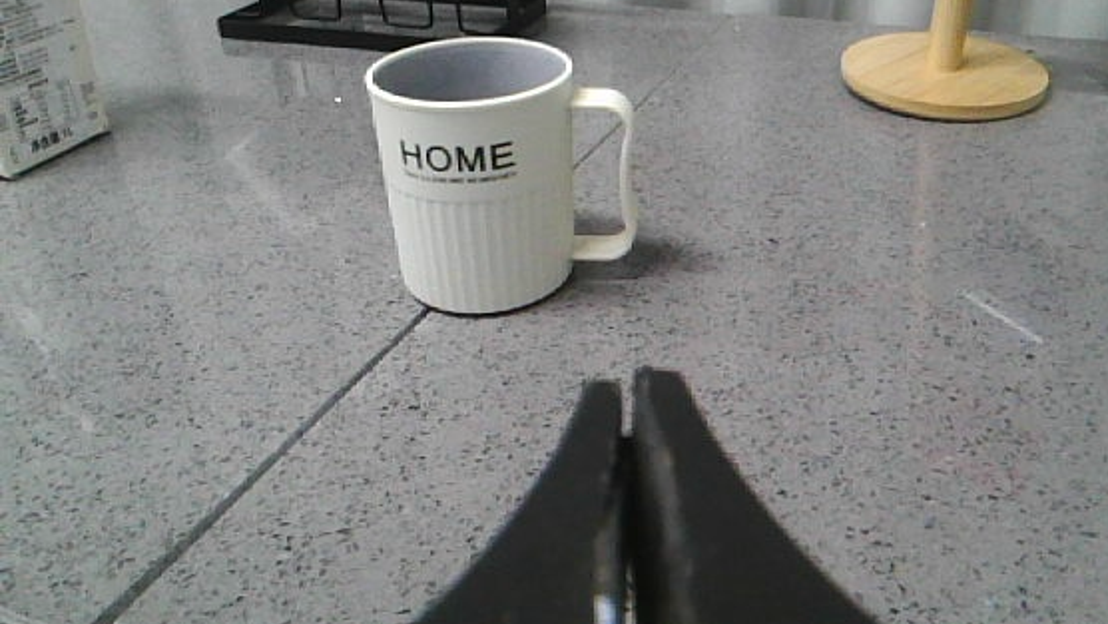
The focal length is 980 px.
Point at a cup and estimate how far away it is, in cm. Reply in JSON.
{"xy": [471, 112], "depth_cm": 36.4}
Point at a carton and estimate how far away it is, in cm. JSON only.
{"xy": [50, 106], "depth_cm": 54.9}
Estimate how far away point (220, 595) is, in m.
0.284
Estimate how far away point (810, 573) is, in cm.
7.4
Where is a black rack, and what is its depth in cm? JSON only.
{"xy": [383, 12], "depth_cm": 79.0}
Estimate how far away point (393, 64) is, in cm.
40.9
